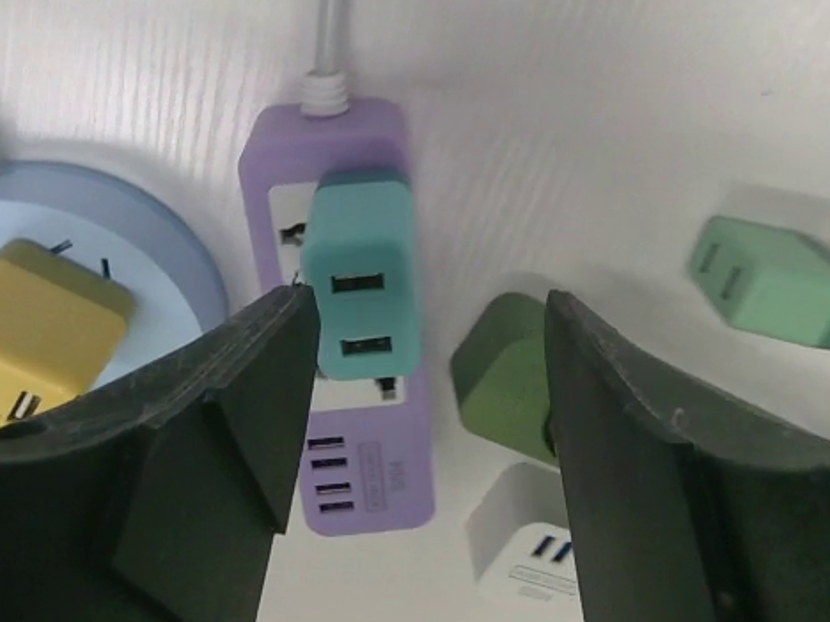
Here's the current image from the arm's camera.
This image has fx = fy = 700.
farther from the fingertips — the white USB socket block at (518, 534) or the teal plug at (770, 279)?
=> The white USB socket block.
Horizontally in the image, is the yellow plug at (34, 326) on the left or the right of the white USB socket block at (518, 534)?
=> Left.
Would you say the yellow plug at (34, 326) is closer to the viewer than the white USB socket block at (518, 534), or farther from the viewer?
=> Closer.
